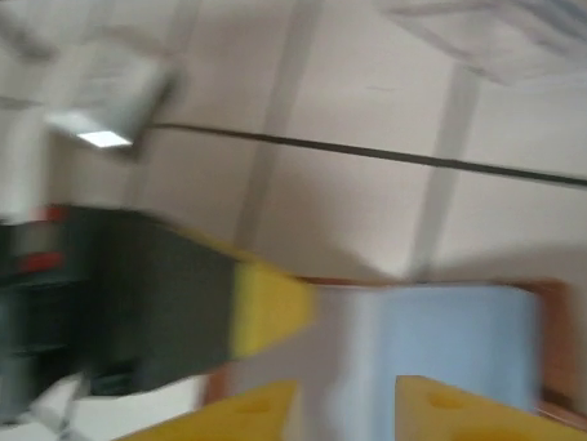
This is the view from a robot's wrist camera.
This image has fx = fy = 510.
The surface at x=382, y=234 lies at roughly 22.6 centimeters from the camera.
The surface at x=467, y=257 appears at a camera distance of 20.2 centimeters.
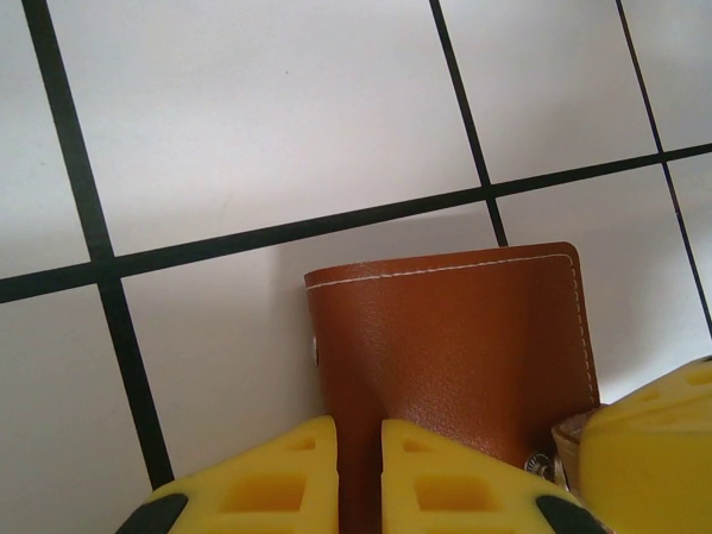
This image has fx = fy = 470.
The surface at x=106, y=475 lies at roughly 8.0 centimeters from the camera.
The surface at x=310, y=504 appears at a camera distance of 6.1 centimeters.
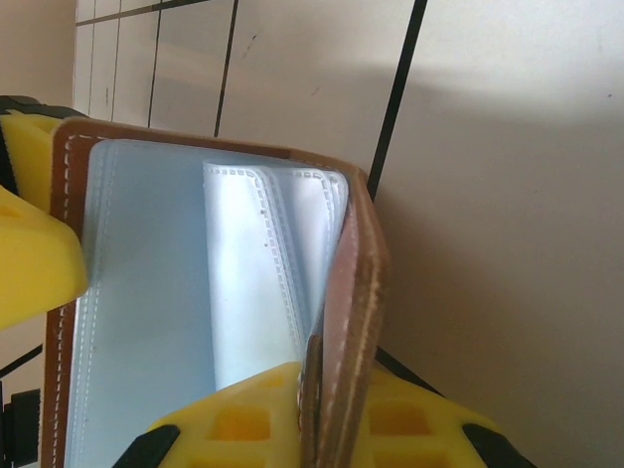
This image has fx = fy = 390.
The surface at x=310, y=78 lies at roughly 12.7 centimeters from the camera.
The surface at x=385, y=409 appears at a camera distance of 7.0 centimeters.
